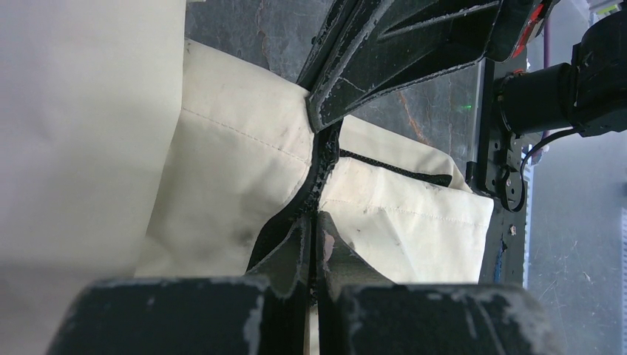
the spot at [574, 322] depth from viewpoint - 43 centimetres
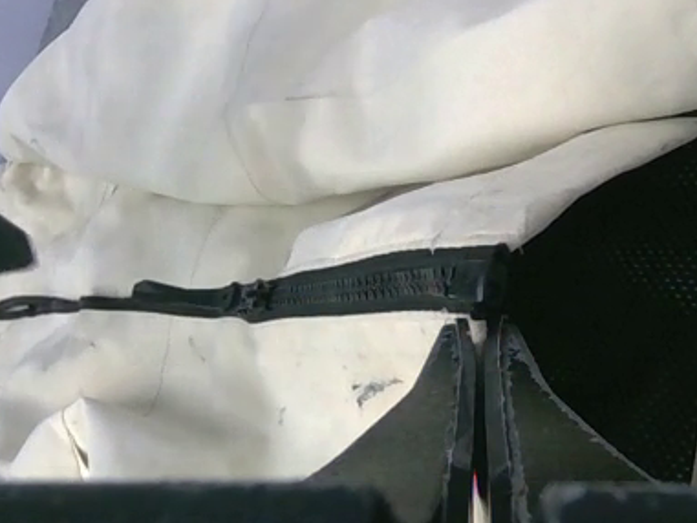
the spot at [383, 187] depth from viewpoint - 28 centimetres
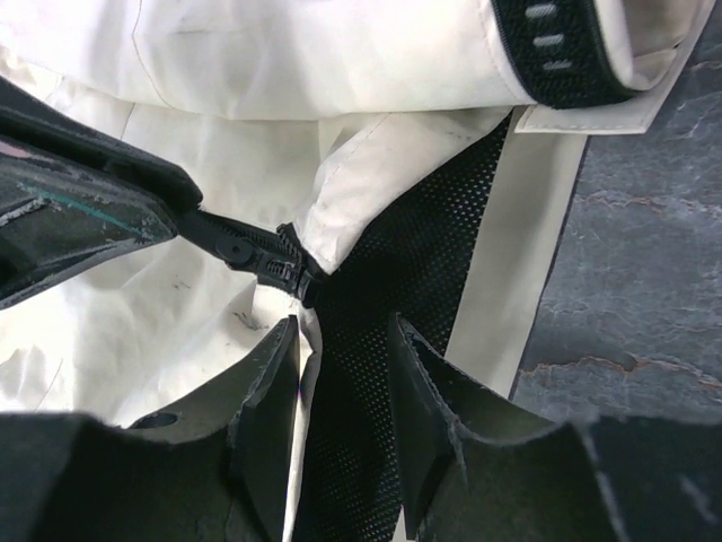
the spot at [685, 385] depth from viewpoint - 14 centimetres
